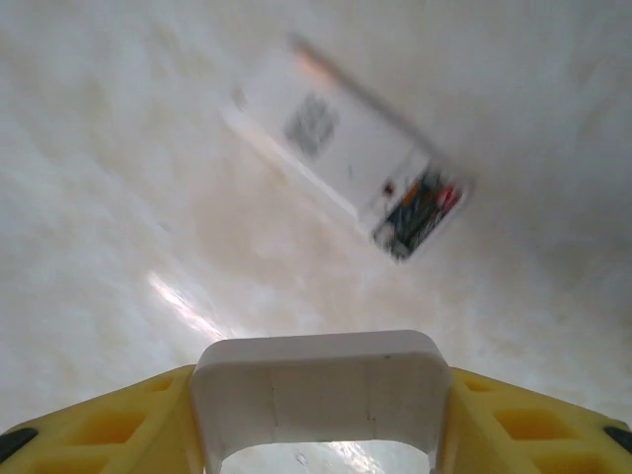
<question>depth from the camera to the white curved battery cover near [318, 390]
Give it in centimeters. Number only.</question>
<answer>8.5</answer>
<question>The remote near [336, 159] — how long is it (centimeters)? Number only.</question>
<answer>12.1</answer>
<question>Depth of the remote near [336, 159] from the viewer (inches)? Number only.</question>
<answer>7.6</answer>
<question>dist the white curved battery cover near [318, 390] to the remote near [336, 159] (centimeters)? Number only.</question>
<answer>13.1</answer>
